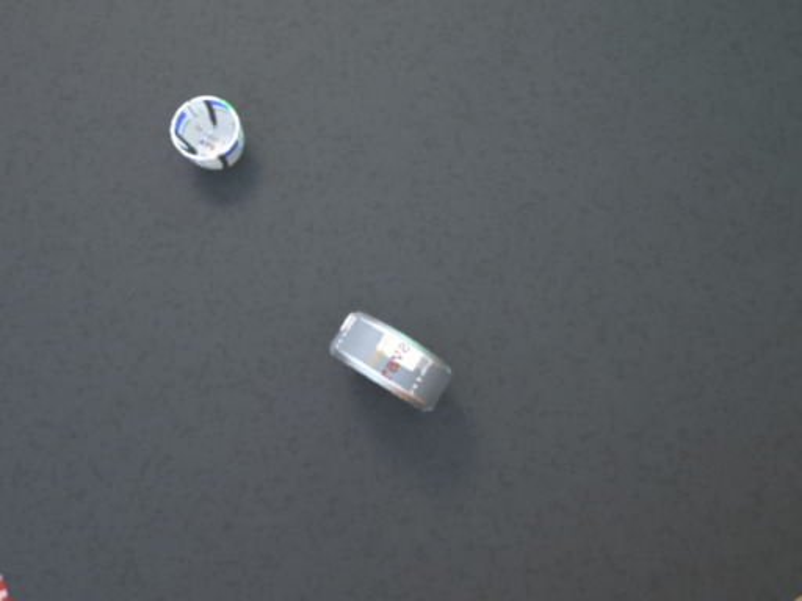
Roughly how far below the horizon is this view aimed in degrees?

80°

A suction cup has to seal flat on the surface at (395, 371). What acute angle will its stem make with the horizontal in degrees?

78°

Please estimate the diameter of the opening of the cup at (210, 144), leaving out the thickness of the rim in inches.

2in

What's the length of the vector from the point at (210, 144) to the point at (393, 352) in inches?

10in

